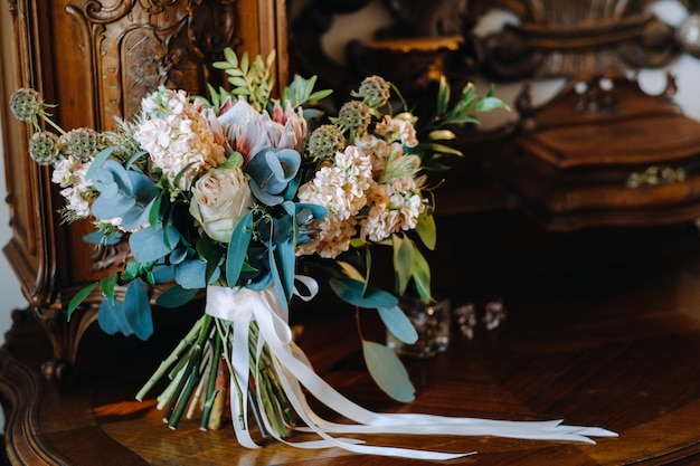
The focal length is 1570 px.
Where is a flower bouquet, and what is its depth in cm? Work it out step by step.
Position in the image: (265, 241)
Opposite edges: (19, 89), (587, 438)
Span in the image = sqrt((587 - 19)^2 + (438 - 89)^2) = 667 px
True span: about 60.0 cm
Depth = focal length * true span / span in the image = 1570 * 60.0 / 667 = 141.2 cm
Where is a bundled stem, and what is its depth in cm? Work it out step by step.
Position in the image: (209, 383)
Opposite edges: (162, 361), (289, 402)
Span in the image = sqrt((289 - 162)^2 + (402 - 361)^2) = 133 px
True span: about 12.6 cm
Depth = focal length * true span / span in the image = 1570 * 12.6 / 133 = 148.7 cm
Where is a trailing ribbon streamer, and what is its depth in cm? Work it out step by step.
Position in the image: (330, 397)
Opposite edges: (206, 310), (615, 434)
Span in the image = sqrt((615 - 206)^2 + (434 - 310)^2) = 427 px
True span: about 40.1 cm
Depth = focal length * true span / span in the image = 1570 * 40.1 / 427 = 147.4 cm
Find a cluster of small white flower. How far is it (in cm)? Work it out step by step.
Position in the image: (367, 190)
Opposite edges: (309, 254), (415, 132)
Span in the image = sqrt((415 - 309)^2 + (254 - 132)^2) = 162 px
True span: about 14.6 cm
Depth = focal length * true span / span in the image = 1570 * 14.6 / 162 = 141.5 cm
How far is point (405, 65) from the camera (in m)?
1.838
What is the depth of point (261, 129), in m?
1.376
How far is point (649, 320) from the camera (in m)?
1.802
